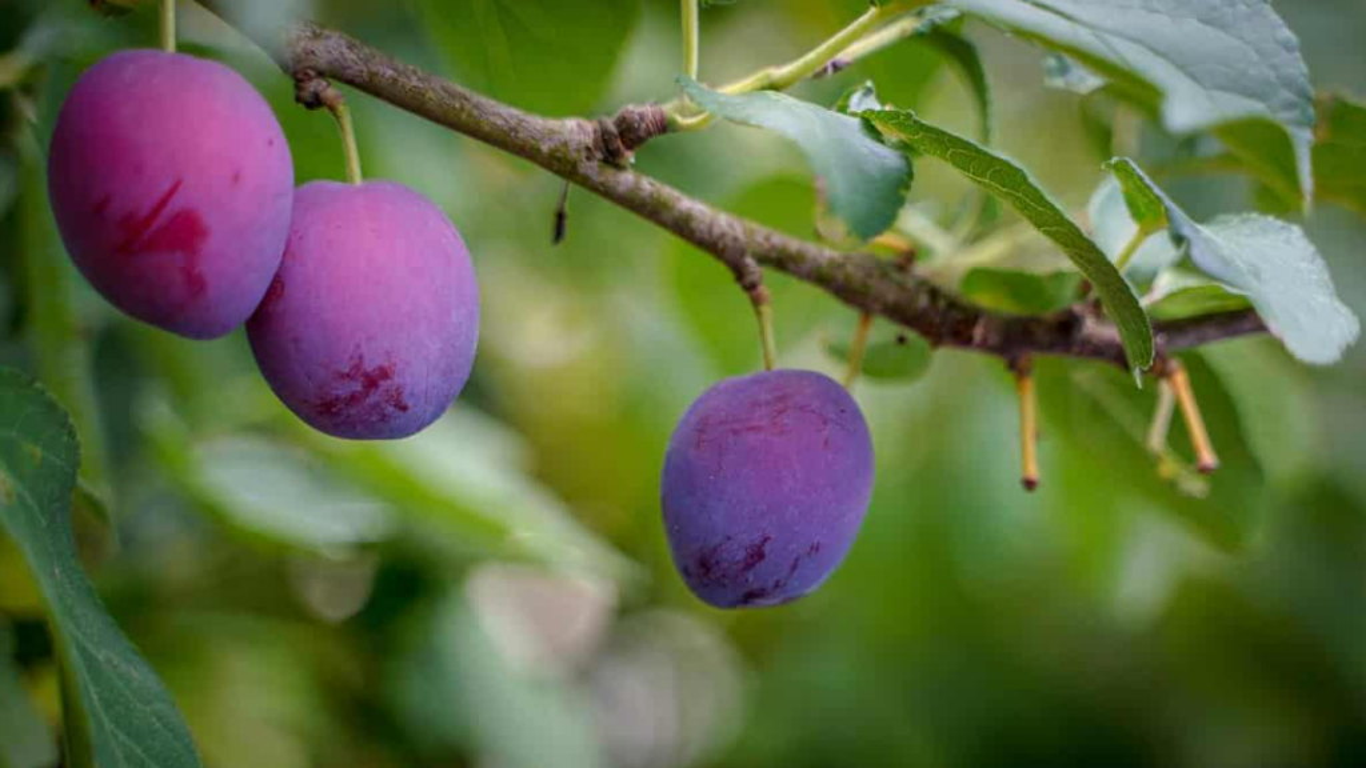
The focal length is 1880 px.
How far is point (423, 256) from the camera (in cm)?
27.9
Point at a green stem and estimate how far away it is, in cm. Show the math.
Pixel: (347, 140)
Opposite edges: (338, 99), (358, 183)
Size in pixels = sqrt((358 - 338)**2 + (183 - 99)**2) = 86 px
Physical size ~ 1.3 cm
Depth = focal length * physical size / size in pixels = 1880 * 1.3 / 86 = 28.4 cm
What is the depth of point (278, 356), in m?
0.27
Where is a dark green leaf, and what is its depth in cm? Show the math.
Pixel: (1035, 214)
Opposite edges: (891, 110), (1150, 326)
Size in pixels = sqrt((1150 - 891)**2 + (326 - 110)**2) = 337 px
Physical size ~ 5.0 cm
Depth = focal length * physical size / size in pixels = 1880 * 5.0 / 337 = 27.9 cm
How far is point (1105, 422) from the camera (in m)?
0.39
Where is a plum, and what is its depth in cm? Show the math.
Pixel: (171, 190)
Opposite edges: (127, 51), (220, 335)
Size in pixels = sqrt((220 - 127)**2 + (335 - 51)**2) = 299 px
Physical size ~ 4.1 cm
Depth = focal length * physical size / size in pixels = 1880 * 4.1 / 299 = 25.8 cm
